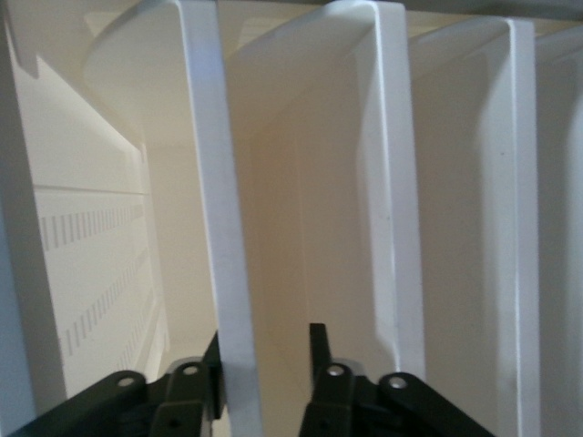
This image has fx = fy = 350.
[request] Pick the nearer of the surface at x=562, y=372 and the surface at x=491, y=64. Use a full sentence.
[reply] Between the surface at x=562, y=372 and the surface at x=491, y=64, the one closer to the camera is the surface at x=491, y=64.
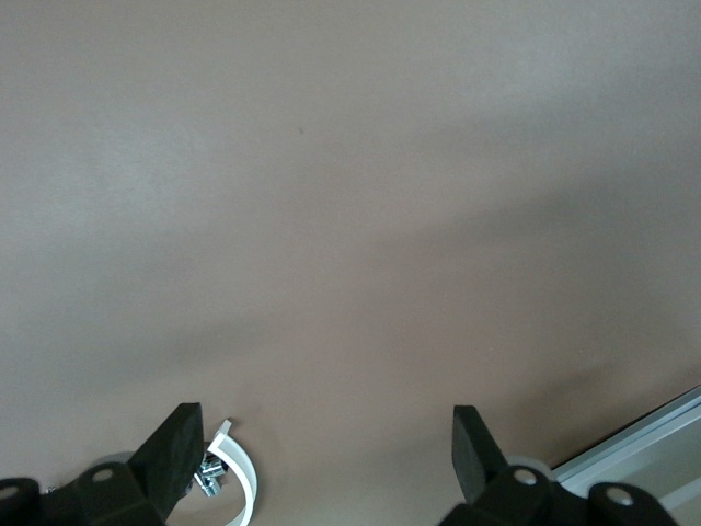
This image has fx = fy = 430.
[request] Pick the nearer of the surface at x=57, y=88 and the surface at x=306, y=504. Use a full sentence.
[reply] Between the surface at x=57, y=88 and the surface at x=306, y=504, the one closer to the camera is the surface at x=57, y=88.
